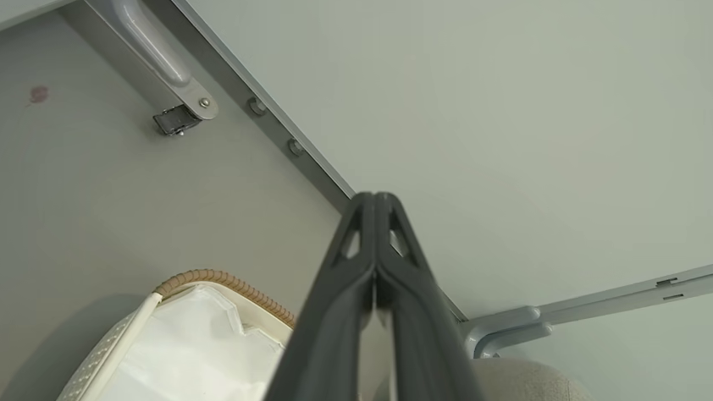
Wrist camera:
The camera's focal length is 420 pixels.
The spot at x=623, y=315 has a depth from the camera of 83.5 cm.
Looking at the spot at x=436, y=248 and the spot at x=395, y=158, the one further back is the spot at x=436, y=248.
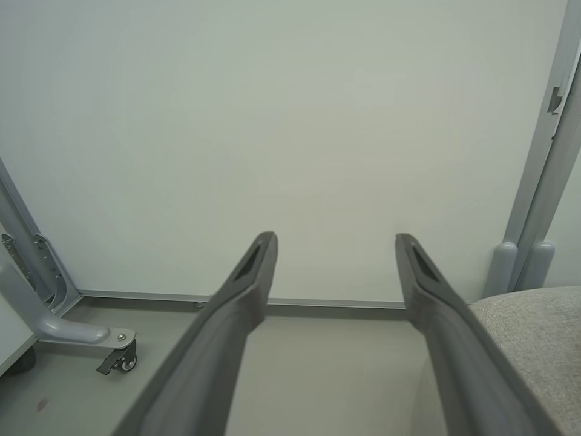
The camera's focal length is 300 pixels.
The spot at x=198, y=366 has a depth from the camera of 6.7 cm.
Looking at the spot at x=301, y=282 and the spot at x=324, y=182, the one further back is the spot at x=301, y=282.
